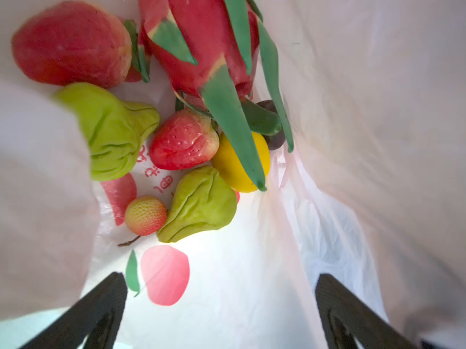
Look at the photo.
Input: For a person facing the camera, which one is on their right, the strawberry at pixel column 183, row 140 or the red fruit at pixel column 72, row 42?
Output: the red fruit
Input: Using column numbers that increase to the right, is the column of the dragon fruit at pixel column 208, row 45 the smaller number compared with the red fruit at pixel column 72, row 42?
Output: no
